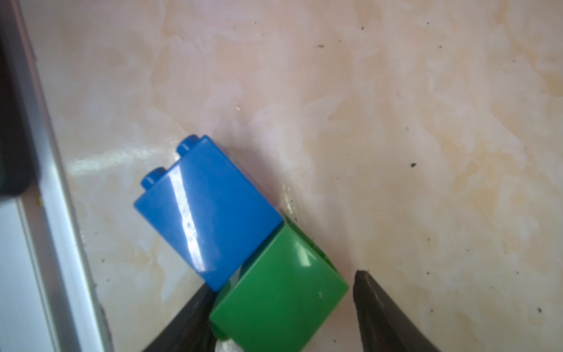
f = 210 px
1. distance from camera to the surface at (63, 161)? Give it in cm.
9.6
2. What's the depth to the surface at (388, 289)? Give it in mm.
110
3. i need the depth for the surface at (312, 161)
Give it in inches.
4.2
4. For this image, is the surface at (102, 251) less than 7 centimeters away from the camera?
nope
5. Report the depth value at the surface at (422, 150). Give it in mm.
111
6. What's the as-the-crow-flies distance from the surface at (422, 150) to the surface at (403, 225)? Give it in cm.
4.0
